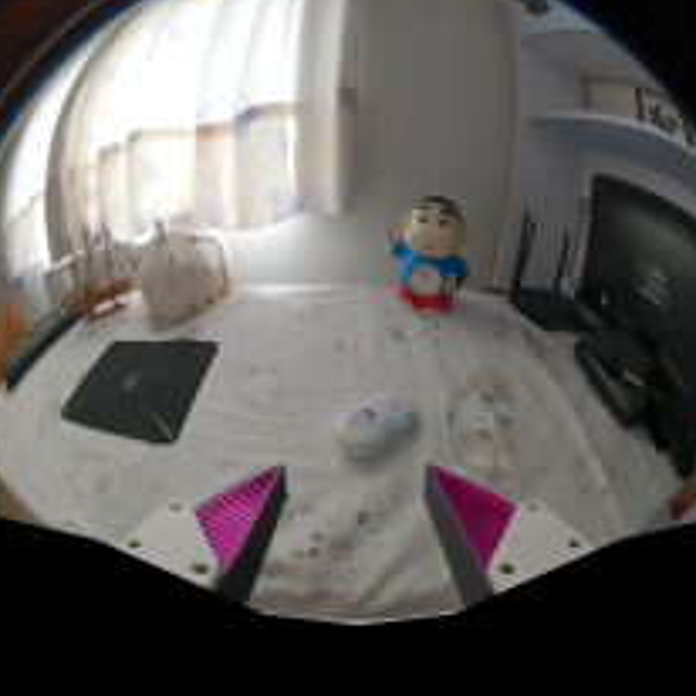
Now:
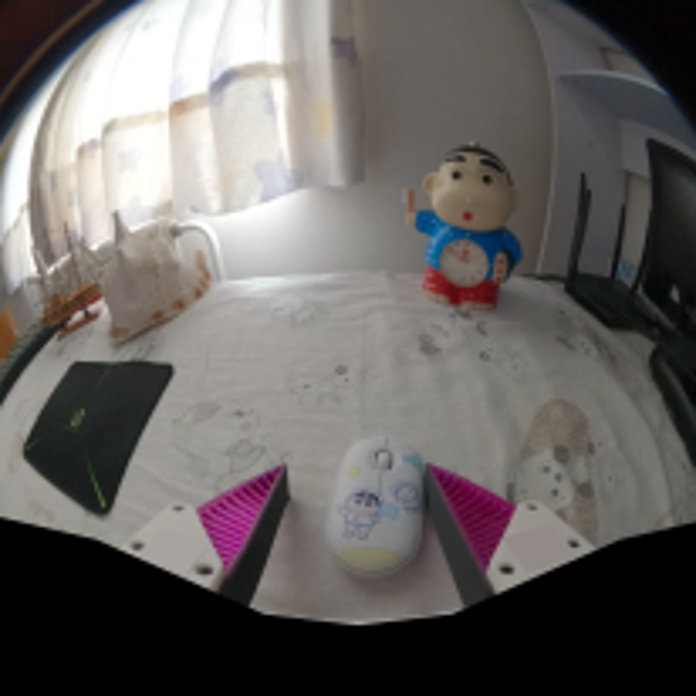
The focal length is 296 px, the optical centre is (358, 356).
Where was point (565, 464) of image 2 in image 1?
[489, 404]
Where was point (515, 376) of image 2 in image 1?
[456, 354]
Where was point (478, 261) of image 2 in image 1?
[435, 279]
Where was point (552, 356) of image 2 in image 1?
[486, 344]
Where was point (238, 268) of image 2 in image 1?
[244, 276]
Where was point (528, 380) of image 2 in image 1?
[466, 357]
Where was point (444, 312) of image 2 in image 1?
[410, 314]
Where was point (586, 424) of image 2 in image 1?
[507, 385]
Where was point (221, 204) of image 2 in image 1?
[236, 221]
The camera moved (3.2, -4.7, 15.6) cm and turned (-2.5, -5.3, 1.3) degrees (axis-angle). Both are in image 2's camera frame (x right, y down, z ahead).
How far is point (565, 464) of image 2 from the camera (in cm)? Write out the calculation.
In image 1: (489, 404)
Lens distortion: too large to triangulate
Estimated depth ≈ 19.4 cm
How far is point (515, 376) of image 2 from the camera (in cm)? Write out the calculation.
In image 1: (456, 354)
Lens distortion: too large to triangulate
Estimated depth ≈ 28.0 cm
